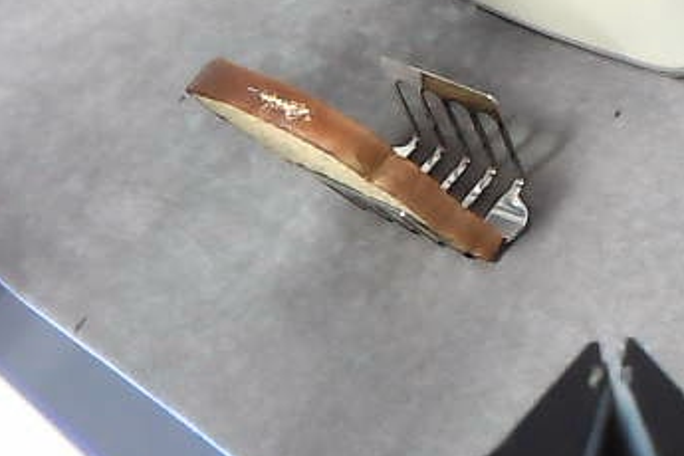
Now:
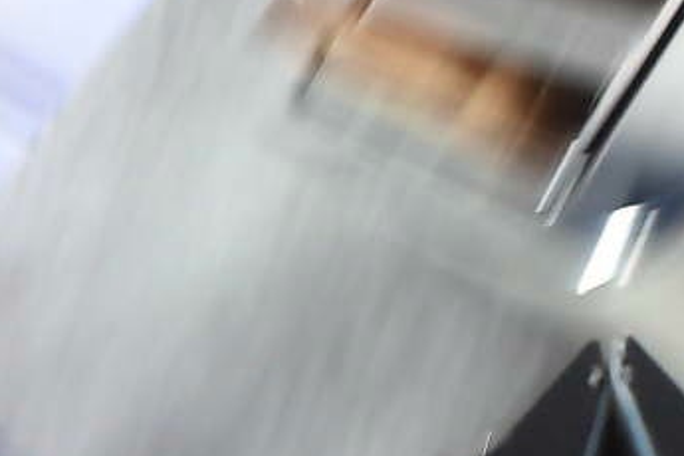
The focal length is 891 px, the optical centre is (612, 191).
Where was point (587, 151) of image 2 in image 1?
out of view
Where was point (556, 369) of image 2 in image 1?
[494, 67]
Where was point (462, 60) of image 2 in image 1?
out of view
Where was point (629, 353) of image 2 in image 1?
on the gripper
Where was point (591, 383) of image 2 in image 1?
on the gripper
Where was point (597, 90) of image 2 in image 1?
out of view
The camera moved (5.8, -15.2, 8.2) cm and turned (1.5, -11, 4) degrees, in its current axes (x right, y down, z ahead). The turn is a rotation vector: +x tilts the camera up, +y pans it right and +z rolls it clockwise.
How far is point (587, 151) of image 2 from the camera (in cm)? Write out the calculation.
Same point in image 1: out of view, so can't triangulate
Estimated depth ≈ 27.5 cm
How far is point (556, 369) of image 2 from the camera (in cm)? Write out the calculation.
Same point in image 1: (494, 67)
Lens distortion: small
Corrected for the turn = (494, 67) rotated by (-1.5, 11, -4) degrees = (658, 94)
Disparity in y = 94 - 369 = -275 px
Pixels from centre = 94 - 191 = -97 px
Depth = (focal length * move down - pixels from centre * move ahead) / disparity = (891 * (-15.2) - (-97) * 8.2) / (-275) = (-13543.2 - (-795.4)) / (-275) = -12747.8 / (-275) = 46.4 cm
